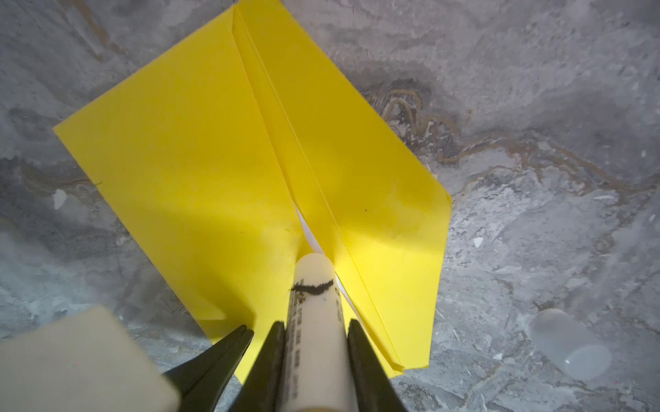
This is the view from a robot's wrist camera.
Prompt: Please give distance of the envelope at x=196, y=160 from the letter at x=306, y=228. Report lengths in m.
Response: 0.067 m

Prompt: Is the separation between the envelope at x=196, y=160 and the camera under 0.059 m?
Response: no

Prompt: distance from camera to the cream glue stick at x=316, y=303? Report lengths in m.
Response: 0.091 m

